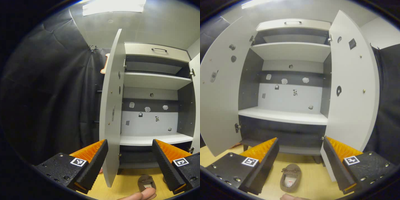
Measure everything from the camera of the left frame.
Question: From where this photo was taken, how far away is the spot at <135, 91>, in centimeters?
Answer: 66.8

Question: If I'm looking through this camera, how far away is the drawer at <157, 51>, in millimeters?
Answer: 428

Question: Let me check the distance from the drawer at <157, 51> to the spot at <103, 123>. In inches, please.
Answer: 24.2

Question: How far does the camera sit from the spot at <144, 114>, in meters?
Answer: 0.613

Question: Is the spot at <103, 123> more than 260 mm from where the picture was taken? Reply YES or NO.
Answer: NO.

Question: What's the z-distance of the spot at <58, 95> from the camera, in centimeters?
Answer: 62.0

